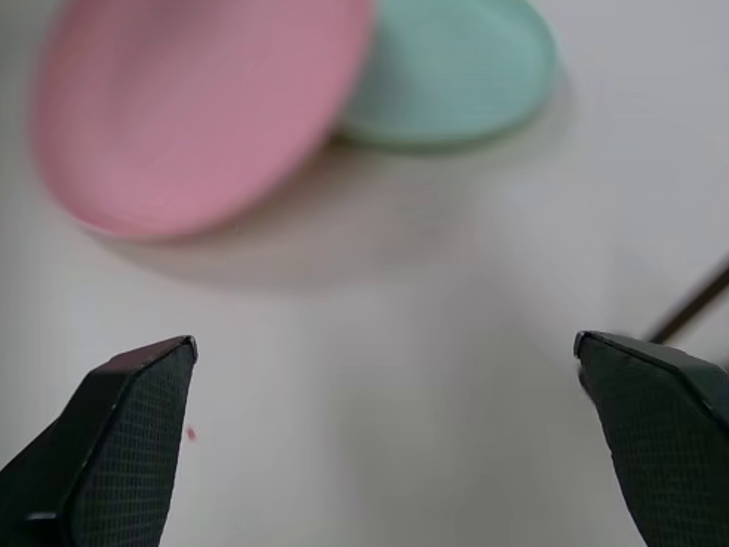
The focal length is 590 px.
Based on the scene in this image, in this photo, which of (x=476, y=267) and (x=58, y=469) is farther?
(x=476, y=267)

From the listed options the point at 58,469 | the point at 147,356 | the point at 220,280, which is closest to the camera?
the point at 58,469

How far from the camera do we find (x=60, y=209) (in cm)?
27.0

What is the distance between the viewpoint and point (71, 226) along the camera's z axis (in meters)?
0.266

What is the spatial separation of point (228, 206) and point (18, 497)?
203mm

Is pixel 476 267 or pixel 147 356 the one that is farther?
pixel 476 267

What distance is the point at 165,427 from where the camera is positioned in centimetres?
8.4

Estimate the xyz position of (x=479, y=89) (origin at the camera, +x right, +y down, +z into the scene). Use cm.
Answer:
(6.5, -10.5, 34.8)

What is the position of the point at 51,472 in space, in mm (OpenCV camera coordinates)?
(-34, 21, 60)

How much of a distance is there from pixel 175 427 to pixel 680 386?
2.86 inches

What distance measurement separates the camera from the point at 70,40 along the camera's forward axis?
12.02 inches

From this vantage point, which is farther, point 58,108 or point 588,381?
point 58,108

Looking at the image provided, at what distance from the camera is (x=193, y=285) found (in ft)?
0.834

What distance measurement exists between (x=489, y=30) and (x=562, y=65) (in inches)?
1.96

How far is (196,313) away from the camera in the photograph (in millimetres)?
247

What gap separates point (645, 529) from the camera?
0.084 metres

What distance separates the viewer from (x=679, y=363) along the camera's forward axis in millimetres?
82

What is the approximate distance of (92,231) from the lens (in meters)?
0.265

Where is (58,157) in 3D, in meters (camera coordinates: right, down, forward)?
(-0.148, -0.056, 0.277)

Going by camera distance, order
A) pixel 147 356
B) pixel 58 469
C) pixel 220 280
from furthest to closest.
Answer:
1. pixel 220 280
2. pixel 147 356
3. pixel 58 469

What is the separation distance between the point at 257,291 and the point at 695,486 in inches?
7.98

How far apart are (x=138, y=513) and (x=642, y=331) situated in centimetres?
24.1

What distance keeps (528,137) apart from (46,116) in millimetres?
252
